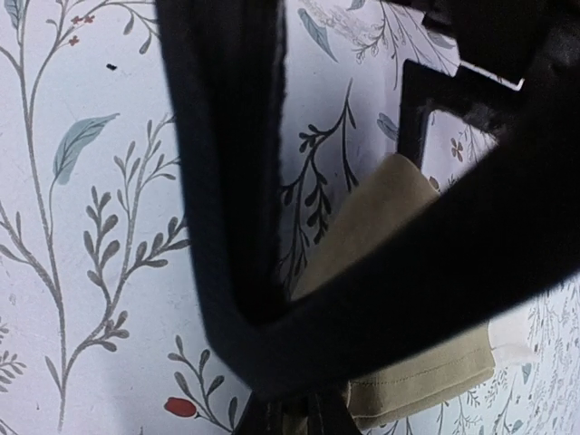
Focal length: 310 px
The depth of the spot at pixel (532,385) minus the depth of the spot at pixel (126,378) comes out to 12.1 cm.
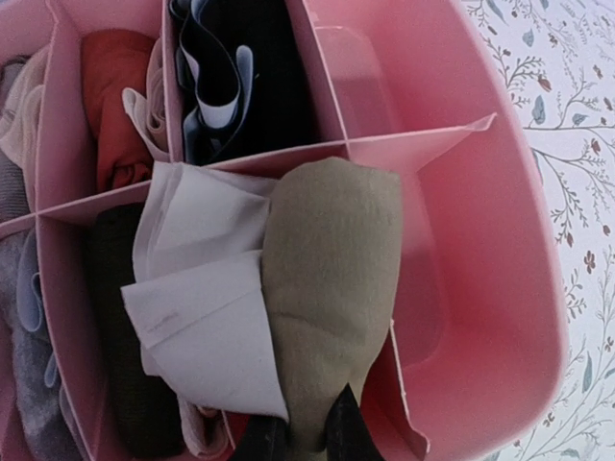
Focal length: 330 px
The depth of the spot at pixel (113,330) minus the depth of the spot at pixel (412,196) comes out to -6.1 cm.
